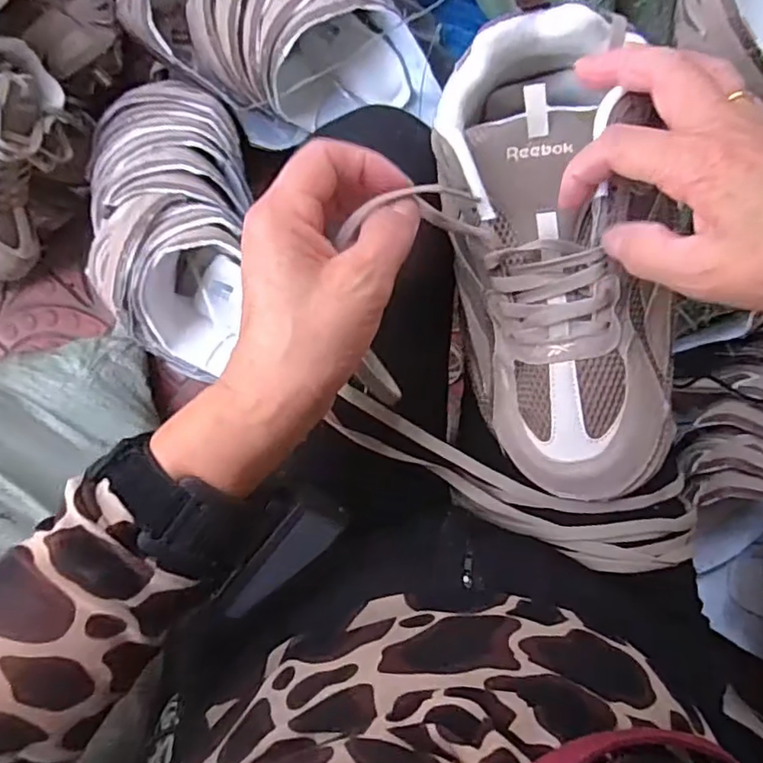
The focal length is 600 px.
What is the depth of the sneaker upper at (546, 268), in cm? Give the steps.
Endpoints: (527, 14), (605, 500)
Physical span ≈ 27.2 cm
Apparent span = √((605 − 527)² + (500 − 14)²) = 492 px
Distance from the camera = focal length × physical span / apparent span = 600 × 27.2 / 492 = 33.2 cm
